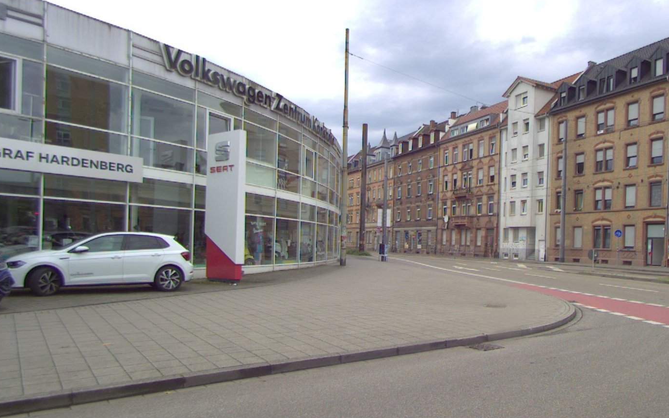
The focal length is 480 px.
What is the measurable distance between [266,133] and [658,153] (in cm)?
3179

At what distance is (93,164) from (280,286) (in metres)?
6.22

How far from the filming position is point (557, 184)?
44907 mm

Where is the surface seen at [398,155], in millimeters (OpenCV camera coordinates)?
(10259, -8098, 75618)

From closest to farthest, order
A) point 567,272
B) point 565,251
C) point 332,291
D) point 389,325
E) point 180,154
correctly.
point 389,325 → point 332,291 → point 180,154 → point 567,272 → point 565,251

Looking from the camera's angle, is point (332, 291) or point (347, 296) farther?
point (332, 291)

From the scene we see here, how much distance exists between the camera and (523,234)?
4886 centimetres

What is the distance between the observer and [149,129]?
17.1 meters

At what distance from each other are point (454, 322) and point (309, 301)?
3.52 metres

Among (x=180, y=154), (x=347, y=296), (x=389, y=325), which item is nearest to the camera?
(x=389, y=325)

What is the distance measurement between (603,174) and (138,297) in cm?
4086

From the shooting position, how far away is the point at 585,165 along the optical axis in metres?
41.9

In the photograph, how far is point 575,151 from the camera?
143 feet

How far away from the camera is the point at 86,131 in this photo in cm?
1782

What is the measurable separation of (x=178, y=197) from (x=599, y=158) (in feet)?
122

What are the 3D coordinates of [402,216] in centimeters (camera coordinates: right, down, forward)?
(1060, 110, 7315)

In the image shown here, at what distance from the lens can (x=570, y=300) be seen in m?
12.8

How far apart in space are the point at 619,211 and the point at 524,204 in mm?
10683

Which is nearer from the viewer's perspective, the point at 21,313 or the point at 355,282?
the point at 21,313

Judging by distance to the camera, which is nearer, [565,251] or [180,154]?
[180,154]

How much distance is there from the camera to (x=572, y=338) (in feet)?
24.9

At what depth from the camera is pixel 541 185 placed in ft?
154

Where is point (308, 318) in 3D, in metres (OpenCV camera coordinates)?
(-0.46, 1.89, 8.51)
